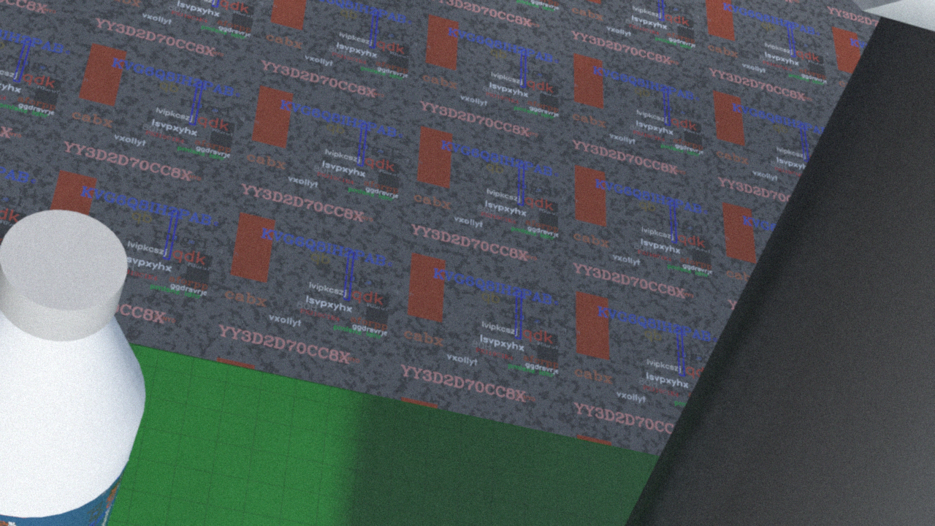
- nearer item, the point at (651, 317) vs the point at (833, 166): point at (833, 166)
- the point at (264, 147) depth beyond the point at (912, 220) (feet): 4.7
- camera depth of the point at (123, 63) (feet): 5.6
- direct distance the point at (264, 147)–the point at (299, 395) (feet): 3.6
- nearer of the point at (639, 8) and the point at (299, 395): point at (299, 395)
